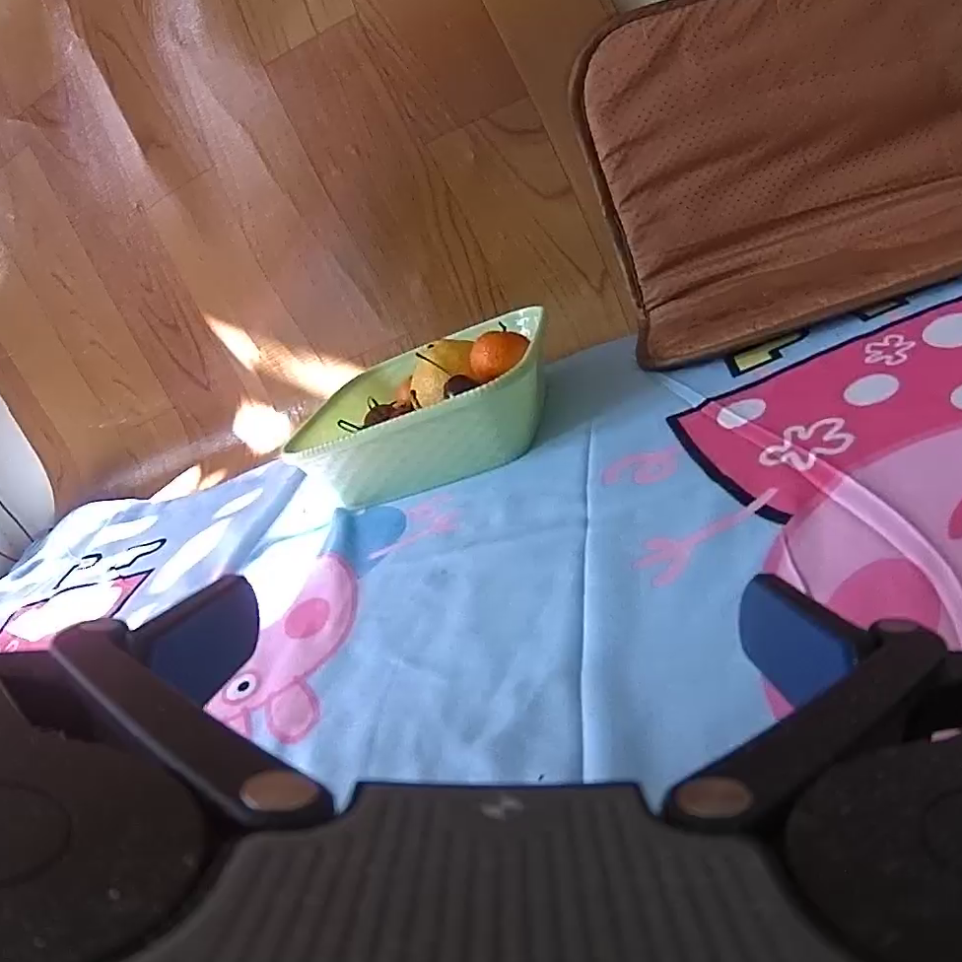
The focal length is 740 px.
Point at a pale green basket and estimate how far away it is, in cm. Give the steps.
Pixel: (466, 435)
Edge pixels: (301, 468), (543, 373)
Size in pixels = sqrt((543 - 301)**2 + (468 - 373)**2) = 260 px
Actual size ~ 16.2 cm
Depth = focal length * actual size / size in pixels = 740 * 16.2 / 260 = 46.1 cm
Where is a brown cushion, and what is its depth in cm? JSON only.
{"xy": [800, 141], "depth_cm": 50.9}
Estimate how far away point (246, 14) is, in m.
0.517
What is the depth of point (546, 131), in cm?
55.1
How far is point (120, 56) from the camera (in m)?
0.547
